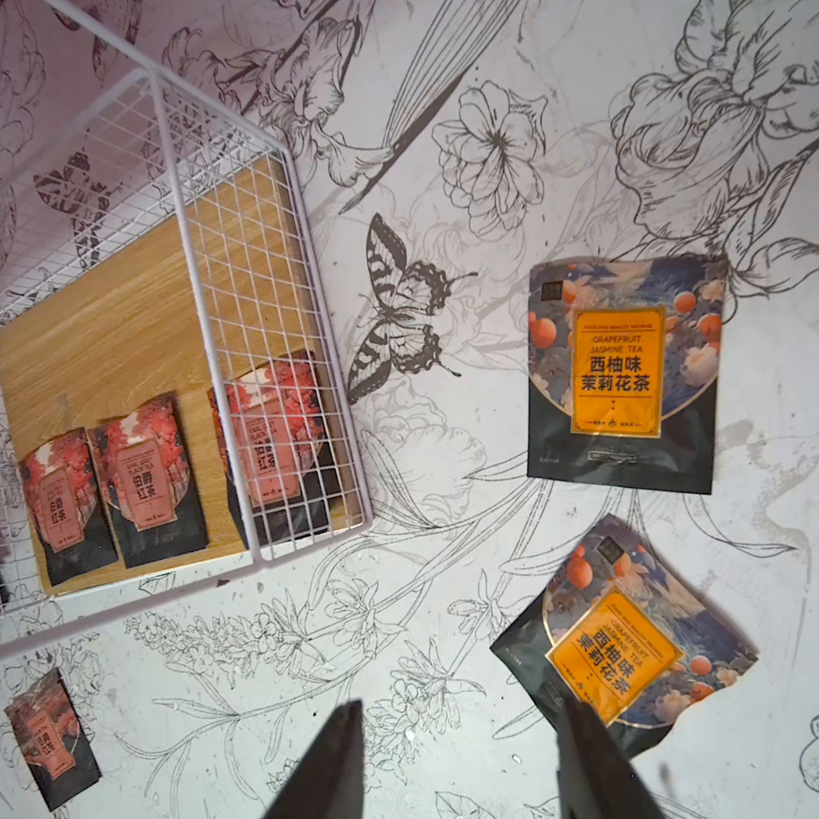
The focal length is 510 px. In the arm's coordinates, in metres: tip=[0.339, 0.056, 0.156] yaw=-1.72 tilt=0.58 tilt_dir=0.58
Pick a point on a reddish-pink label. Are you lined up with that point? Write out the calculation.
Reddish-pink label: pixel (147, 499)
Going straight down, the gripper lands at: (592, 552)
Error right in the picture ~ -0.273 m
Error up in the picture ~ 0.007 m
Picture right, in the arm's axes = (cos(yaw), sin(yaw)) = (cos(-1.72), sin(-1.72)) = (-0.149, -0.989)
Picture up, in the arm's axes = (-sin(yaw), cos(yaw)) = (0.989, -0.149)
Move = error right * picture right + error up * picture up = -0.273 * (-0.149, -0.989) + 0.007 * (0.989, -0.149) = (0.048, 0.269) m
Goal = tip + move = (0.339, 0.056) + (0.048, 0.269) = (0.387, 0.325) m
Length of the move = sqrt(0.048**2 + 0.269**2) = 0.273 m
Lined up (within 0.02 m)? 0.273 >= 0.02, so no
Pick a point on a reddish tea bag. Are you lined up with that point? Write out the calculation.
Reddish tea bag: pixel (57, 470)
Going straight down, the gripper lands at: (592, 552)
Error right in the picture ~ -0.363 m
Error up in the picture ~ 0.021 m
Picture right, in the arm's axes = (cos(yaw), sin(yaw)) = (cos(-1.72), sin(-1.72)) = (-0.149, -0.989)
Picture up, in the arm's axes = (-sin(yaw), cos(yaw)) = (0.989, -0.149)
Move = error right * picture right + error up * picture up = -0.363 * (-0.149, -0.989) + 0.021 * (0.989, -0.149) = (0.075, 0.356) m
Goal = tip + move = (0.339, 0.056) + (0.075, 0.356) = (0.414, 0.412) m
Length of the move = sqrt(0.075**2 + 0.356**2) = 0.364 m
Lined up (within 0.02 m)? 0.364 >= 0.02, so no
